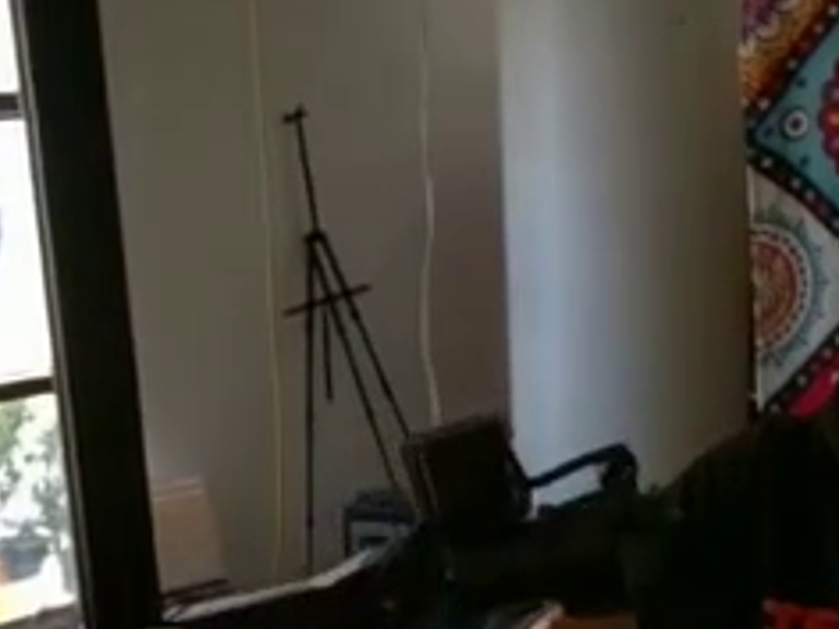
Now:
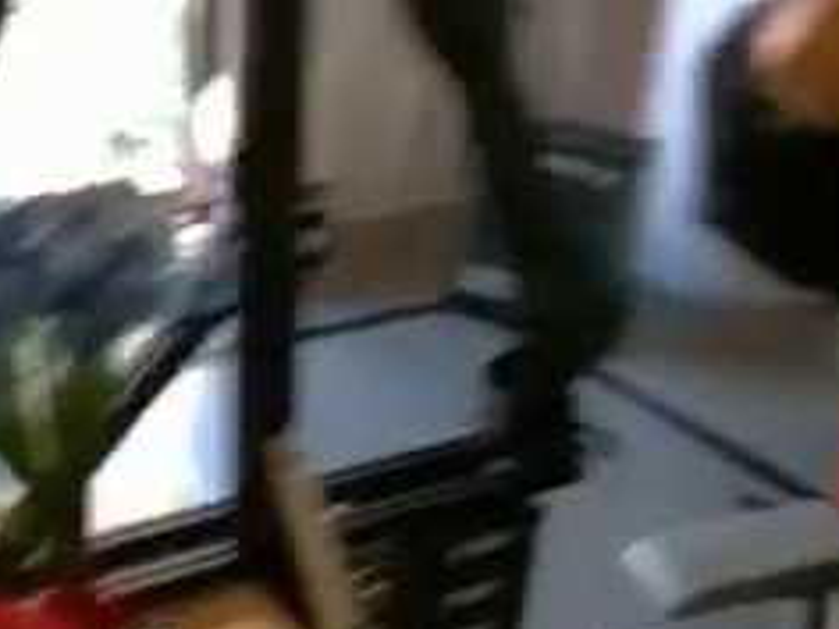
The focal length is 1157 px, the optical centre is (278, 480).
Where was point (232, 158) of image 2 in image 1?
out of view
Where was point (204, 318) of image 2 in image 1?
out of view
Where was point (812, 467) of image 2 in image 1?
out of view
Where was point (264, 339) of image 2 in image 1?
out of view
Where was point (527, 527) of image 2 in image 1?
out of view
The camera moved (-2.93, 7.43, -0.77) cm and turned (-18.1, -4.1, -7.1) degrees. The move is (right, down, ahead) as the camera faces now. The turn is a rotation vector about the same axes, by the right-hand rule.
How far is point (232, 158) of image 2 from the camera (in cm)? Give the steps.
Same point in image 1: out of view, so can't triangulate
Estimated depth ≈ 63.4 cm
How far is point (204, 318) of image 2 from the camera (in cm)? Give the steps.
Same point in image 1: out of view, so can't triangulate
Estimated depth ≈ 67.4 cm
